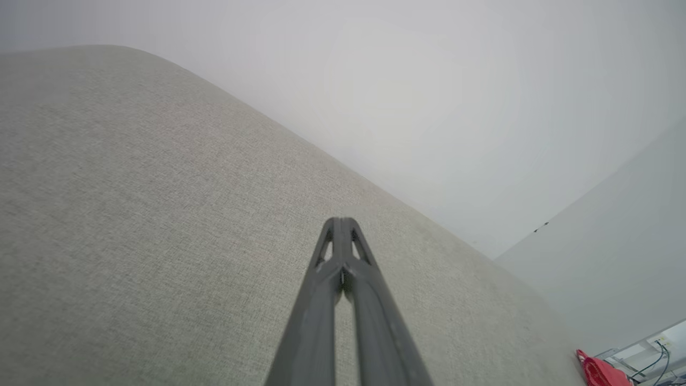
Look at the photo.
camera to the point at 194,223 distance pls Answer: Around 215 mm.
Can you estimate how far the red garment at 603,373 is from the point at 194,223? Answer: It comes to 624 mm.
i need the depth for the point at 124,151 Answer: I'd say 233 mm.
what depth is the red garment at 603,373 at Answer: The red garment at 603,373 sits about 389 mm away.
